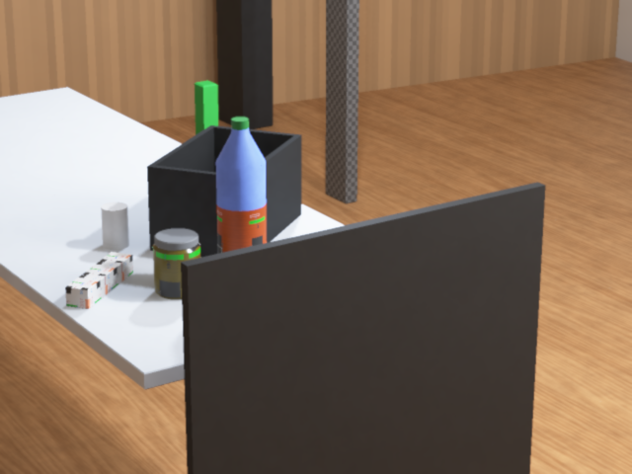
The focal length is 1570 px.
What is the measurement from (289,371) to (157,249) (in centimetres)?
44.9

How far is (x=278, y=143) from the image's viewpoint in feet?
10.45

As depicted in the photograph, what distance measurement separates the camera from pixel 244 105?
6.13m

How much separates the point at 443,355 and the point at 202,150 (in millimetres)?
807

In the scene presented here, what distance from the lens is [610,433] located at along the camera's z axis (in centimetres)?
375.9

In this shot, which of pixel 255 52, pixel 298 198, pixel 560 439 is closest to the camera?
pixel 298 198

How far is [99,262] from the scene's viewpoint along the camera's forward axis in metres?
2.87

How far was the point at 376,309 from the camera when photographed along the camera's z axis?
2.51m

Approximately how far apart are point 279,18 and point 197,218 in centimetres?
356.7

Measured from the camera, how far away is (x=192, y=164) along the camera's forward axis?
314.3cm

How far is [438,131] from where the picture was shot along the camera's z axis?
6163 millimetres

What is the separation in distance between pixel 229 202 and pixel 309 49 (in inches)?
151.06

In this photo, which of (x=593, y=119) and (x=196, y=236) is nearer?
(x=196, y=236)

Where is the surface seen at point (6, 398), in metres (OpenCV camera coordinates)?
(-0.774, 0.404, 3.931)

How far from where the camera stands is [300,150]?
3179mm

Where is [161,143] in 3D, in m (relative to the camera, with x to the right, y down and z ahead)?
(-0.364, -0.220, 3.704)

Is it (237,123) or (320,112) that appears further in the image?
(320,112)
